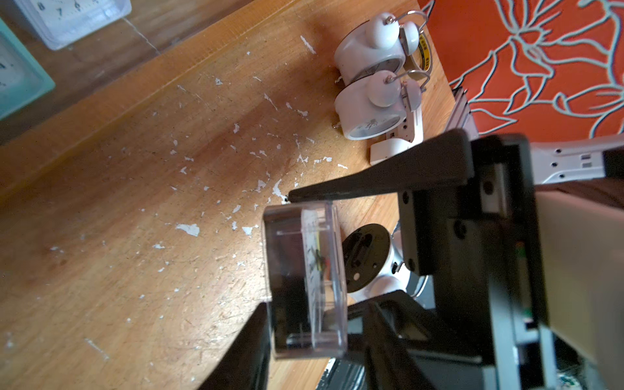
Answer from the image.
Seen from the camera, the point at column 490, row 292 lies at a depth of 93 millimeters.
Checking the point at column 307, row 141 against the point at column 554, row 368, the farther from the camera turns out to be the point at column 307, row 141.
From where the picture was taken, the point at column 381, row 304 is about 145 millimeters away.
